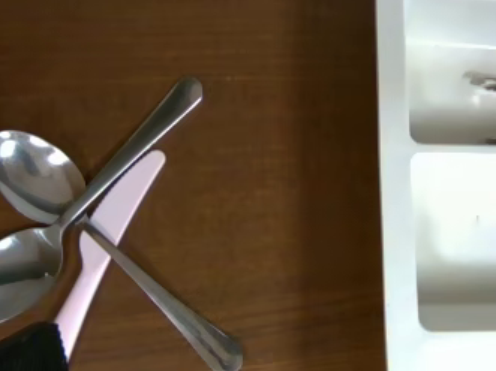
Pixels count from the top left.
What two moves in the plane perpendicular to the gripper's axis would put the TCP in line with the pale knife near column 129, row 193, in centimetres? 10.2 cm left and 6.8 cm down
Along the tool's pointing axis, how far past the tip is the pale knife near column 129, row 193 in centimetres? 18.9 cm
